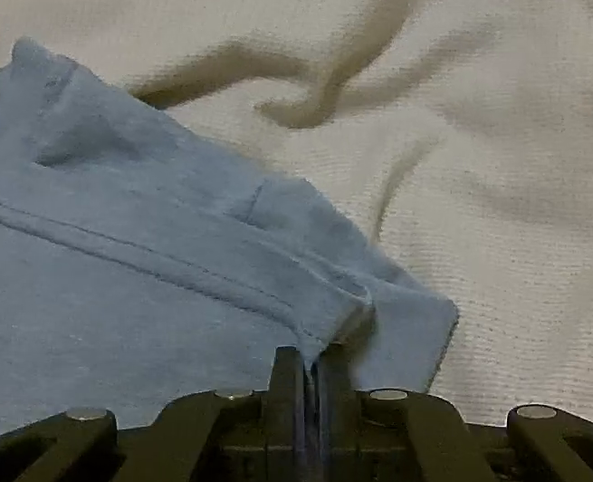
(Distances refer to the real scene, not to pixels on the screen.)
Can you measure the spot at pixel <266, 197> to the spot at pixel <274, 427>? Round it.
0.08 m

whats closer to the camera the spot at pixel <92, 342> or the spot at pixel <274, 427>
the spot at pixel <274, 427>

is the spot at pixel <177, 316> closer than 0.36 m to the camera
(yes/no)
yes

